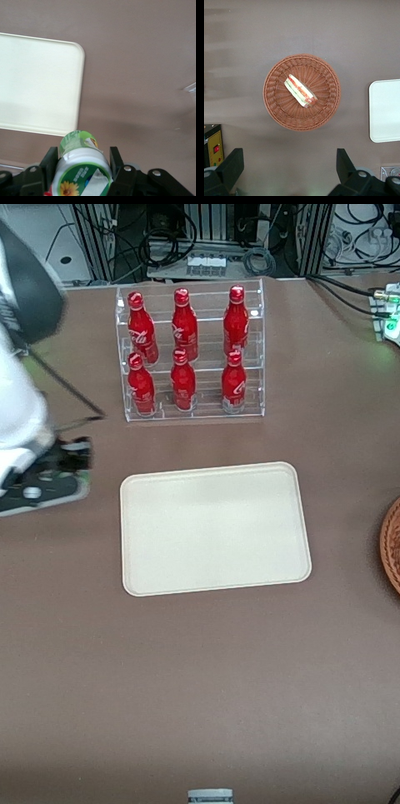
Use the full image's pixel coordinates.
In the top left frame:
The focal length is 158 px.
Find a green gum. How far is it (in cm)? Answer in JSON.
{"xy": [79, 163], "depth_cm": 12.9}
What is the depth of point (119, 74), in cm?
43.5
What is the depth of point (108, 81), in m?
0.439
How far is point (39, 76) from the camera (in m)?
0.434
